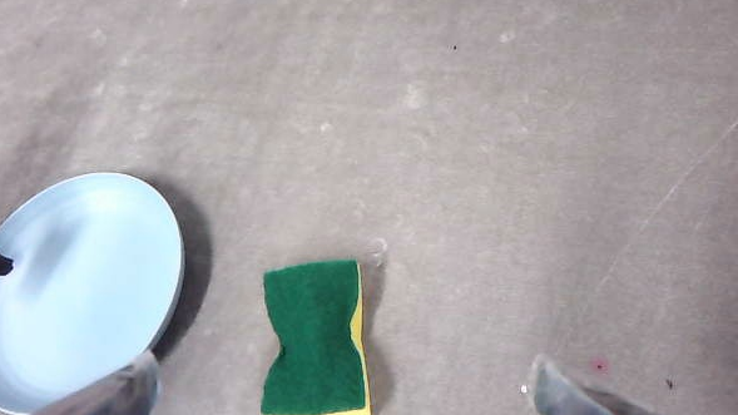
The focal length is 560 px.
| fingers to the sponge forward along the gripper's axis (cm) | 21.0 |
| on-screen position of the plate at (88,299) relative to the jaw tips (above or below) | above |
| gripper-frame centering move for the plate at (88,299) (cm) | 20.5 to the left / 11.8 down |
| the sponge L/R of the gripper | left |
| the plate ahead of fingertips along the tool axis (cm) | 29.5 |
